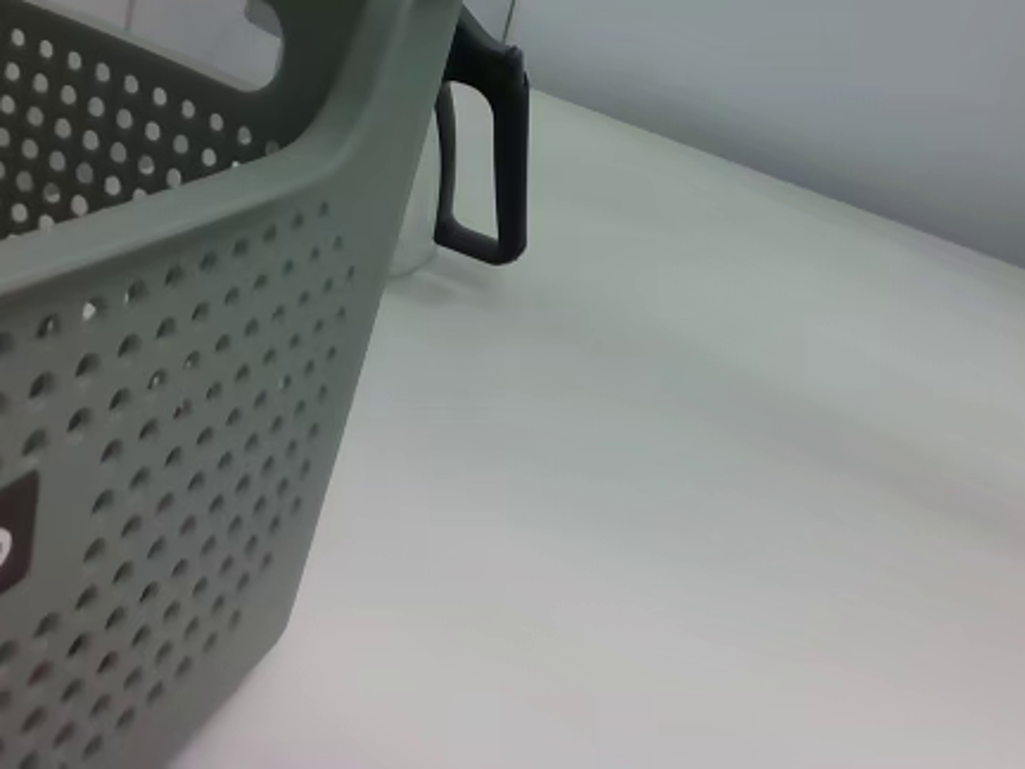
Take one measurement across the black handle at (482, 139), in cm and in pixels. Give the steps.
True size ≈ 10.0 cm
Edge pixels: (480, 259), (484, 31)
Size in the image = sqrt((484 - 480)^2 + (259 - 31)^2) = 228 px
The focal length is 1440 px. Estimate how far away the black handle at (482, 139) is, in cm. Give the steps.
Distance = focal length * true size / size in the image = 1440 * 10.0 / 228 = 63.2 cm
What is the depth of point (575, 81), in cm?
98.9
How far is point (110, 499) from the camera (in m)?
0.255
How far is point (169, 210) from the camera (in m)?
0.230
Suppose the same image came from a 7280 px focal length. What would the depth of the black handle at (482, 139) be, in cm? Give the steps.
Distance = focal length * true size / size in the image = 7280 * 10.0 / 228 = 319.3 cm
